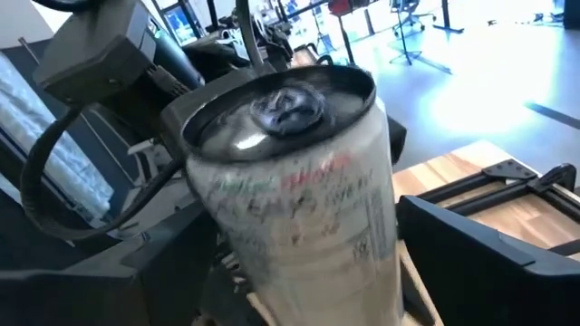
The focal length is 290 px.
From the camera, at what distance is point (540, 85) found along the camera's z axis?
228.7cm

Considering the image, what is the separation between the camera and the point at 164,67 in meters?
0.161

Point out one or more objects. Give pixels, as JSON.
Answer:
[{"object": "lid", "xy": [282, 103]}]

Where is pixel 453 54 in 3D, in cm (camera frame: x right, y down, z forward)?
(190.7, -124.0, 338.1)

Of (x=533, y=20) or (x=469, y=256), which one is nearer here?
(x=469, y=256)

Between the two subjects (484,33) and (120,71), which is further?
(484,33)

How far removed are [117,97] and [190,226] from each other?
10.8 cm

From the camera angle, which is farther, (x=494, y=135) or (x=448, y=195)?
(x=494, y=135)

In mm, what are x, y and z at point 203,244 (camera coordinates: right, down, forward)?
(-26, 25, 89)

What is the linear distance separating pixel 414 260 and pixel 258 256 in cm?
5.2

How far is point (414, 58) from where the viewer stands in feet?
12.087

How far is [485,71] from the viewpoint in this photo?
2.781m

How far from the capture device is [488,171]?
22.19 inches

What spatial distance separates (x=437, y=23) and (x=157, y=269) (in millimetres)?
5113

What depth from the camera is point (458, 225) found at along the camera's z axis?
7.8cm

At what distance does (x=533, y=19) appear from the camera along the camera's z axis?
316.4 centimetres

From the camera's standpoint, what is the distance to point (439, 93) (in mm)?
2782

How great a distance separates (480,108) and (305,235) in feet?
9.137
